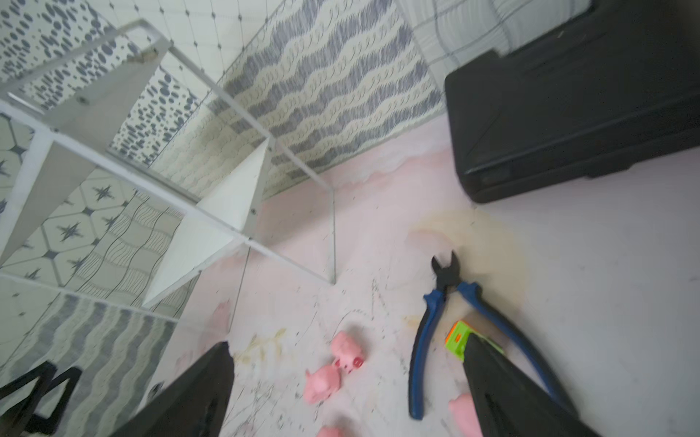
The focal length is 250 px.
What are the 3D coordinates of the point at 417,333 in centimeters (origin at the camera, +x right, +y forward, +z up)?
(7.2, 24.7, -11.3)

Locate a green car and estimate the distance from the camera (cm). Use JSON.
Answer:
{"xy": [457, 339], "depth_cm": 21.1}

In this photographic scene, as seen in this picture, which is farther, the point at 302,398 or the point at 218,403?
the point at 302,398

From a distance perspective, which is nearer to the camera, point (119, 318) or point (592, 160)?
point (592, 160)

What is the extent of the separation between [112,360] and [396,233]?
0.773 meters

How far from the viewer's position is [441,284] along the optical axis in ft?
0.844

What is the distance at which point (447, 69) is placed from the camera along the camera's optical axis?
1.289 ft

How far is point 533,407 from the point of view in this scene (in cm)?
6.3

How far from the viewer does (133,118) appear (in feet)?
1.935

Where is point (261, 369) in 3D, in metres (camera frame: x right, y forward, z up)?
(-0.136, 0.392, -0.232)

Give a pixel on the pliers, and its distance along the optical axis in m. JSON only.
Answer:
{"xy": [443, 281], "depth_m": 0.258}

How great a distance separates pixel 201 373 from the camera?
7.7 cm

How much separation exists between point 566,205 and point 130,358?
0.947 metres

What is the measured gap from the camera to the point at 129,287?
0.670m

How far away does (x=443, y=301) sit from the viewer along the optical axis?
0.836 ft

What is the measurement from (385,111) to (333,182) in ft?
0.558

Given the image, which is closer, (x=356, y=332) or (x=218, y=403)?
(x=218, y=403)

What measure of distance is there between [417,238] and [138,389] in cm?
81.0

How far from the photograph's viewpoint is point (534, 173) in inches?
9.37
